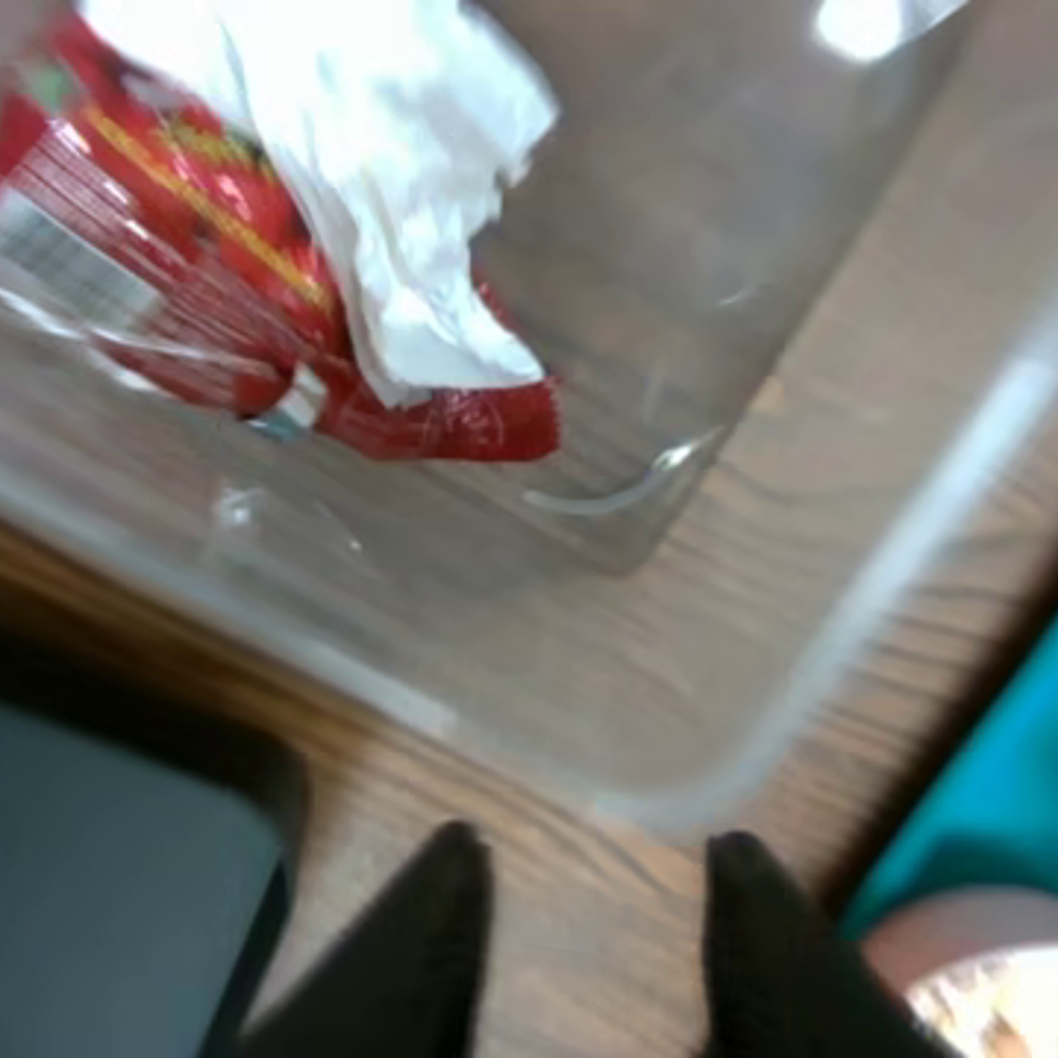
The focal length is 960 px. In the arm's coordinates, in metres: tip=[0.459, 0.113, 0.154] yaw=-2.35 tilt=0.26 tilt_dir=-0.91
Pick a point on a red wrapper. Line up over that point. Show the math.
Red wrapper: at (116, 192)
Spot straight below the gripper: (576, 550)
Offset right in the image ≈ -0.096 m
Offset up in the image ≈ 0.081 m
Image right, in the arm's axes = (cos(yaw), sin(yaw)) = (cos(-2.35), sin(-2.35)) = (-0.703, -0.711)
Image up, in the arm's axes = (-sin(yaw), cos(yaw)) = (0.711, -0.703)
Move = offset right × image right + offset up × image up = -0.096 × (-0.703, -0.711) + 0.081 × (0.711, -0.703) = (0.125, 0.011) m
Target = tip + move = (0.459, 0.113) + (0.125, 0.011) = (0.584, 0.124) m
Length of the move = √(0.125² + 0.011²) = 0.125 m
Lined up before moving (within 0.02 m)? 0.125 ≥ 0.02, so no
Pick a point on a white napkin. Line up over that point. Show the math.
White napkin: at (383, 89)
Spot straight below the gripper: (576, 550)
Offset right in the image ≈ -0.038 m
Offset up in the image ≈ 0.100 m
Image right, in the arm's axes = (cos(yaw), sin(yaw)) = (cos(-2.35), sin(-2.35)) = (-0.703, -0.711)
Image up, in the arm's axes = (-sin(yaw), cos(yaw)) = (0.711, -0.703)
Move = offset right × image right + offset up × image up = -0.038 × (-0.703, -0.711) + 0.100 × (0.711, -0.703) = (0.098, -0.043) m
Target = tip + move = (0.459, 0.113) + (0.098, -0.043) = (0.557, 0.070) m
Length of the move = √(0.098² + (-0.043)²) = 0.107 m
Lined up before moving (within 0.02 m)? 0.107 ≥ 0.02, so no
